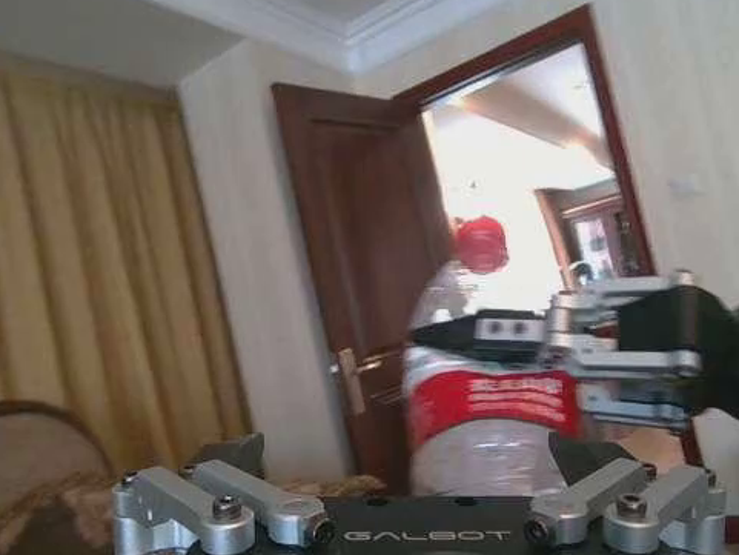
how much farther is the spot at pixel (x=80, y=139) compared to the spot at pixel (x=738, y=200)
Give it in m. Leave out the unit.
0.56
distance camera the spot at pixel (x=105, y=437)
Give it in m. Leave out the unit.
2.30
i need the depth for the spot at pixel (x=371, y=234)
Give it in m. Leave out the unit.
2.37
